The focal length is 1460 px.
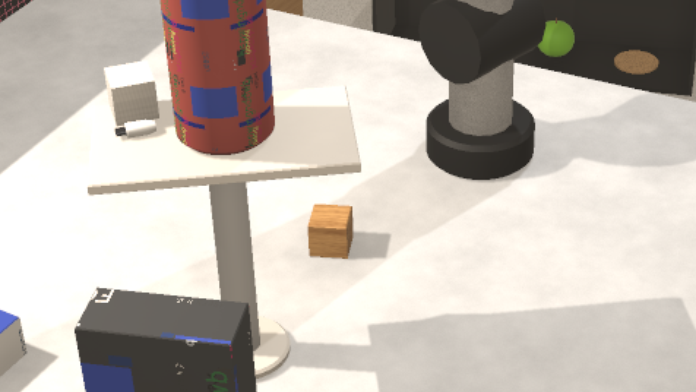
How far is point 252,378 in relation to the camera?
0.878 m

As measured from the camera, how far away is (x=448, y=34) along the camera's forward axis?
119.1 centimetres

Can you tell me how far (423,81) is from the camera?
139.1 cm

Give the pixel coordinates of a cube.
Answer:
(132, 92)

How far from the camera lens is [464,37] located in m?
1.178

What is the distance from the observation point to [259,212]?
4.017 ft

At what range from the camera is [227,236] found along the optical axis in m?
1.005

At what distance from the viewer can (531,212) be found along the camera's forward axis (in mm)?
1211

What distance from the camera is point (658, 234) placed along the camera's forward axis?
3.874 ft
